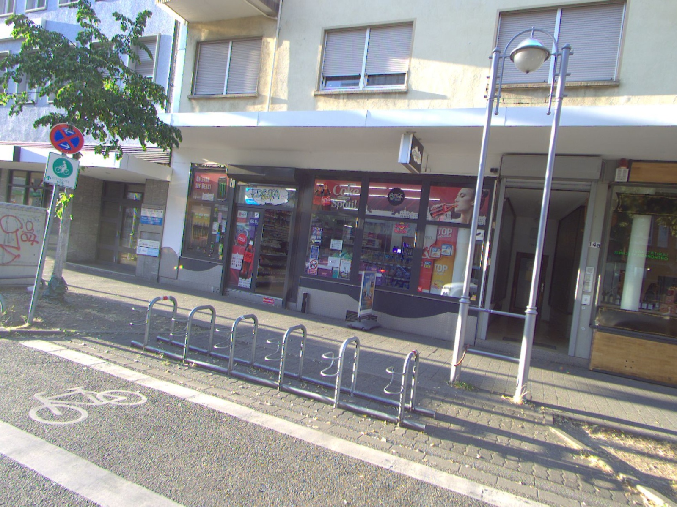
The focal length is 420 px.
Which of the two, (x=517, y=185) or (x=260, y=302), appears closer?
(x=517, y=185)

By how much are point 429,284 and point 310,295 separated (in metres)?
2.82

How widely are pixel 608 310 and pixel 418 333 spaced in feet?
13.7

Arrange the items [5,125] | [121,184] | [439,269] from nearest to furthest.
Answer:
[439,269] → [121,184] → [5,125]

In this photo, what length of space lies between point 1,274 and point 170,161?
4773 mm

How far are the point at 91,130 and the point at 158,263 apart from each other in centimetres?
588

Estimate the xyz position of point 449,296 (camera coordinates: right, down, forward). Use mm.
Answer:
(2297, 863, 8464)

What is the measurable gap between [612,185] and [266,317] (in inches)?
274

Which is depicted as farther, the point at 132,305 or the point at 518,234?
the point at 518,234

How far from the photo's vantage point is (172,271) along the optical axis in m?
11.7

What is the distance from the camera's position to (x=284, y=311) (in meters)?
9.72

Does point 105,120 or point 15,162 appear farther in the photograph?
point 15,162

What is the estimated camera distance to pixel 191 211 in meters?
11.7

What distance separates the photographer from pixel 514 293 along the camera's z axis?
1320 cm

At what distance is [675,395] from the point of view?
623 centimetres

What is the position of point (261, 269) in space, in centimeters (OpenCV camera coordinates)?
(-224, 45, 1233)

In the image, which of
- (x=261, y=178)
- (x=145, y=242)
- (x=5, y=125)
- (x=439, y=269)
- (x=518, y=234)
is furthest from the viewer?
(x=5, y=125)

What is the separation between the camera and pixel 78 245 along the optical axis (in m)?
13.9

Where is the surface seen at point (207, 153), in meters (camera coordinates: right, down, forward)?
(-3.47, -2.56, 11.39)

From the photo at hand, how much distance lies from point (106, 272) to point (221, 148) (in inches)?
208

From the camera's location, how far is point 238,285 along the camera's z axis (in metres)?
10.7

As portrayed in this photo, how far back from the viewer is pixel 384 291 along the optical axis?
29.4ft

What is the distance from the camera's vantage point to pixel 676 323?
6620 millimetres
